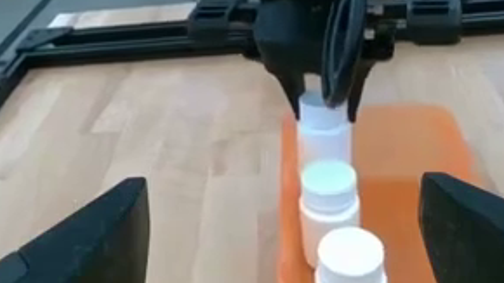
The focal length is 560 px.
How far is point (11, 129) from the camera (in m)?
0.599
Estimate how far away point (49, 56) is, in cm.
71.7
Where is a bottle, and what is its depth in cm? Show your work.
Location: (350, 276)
Opposite edges: (318, 263), (383, 263)
Apparent size = 383 - 318 = 65 px
True size ≈ 3.5 cm
Depth = focal length * true size / apparent size = 560 * 3.5 / 65 = 30.2 cm
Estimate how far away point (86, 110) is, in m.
0.617
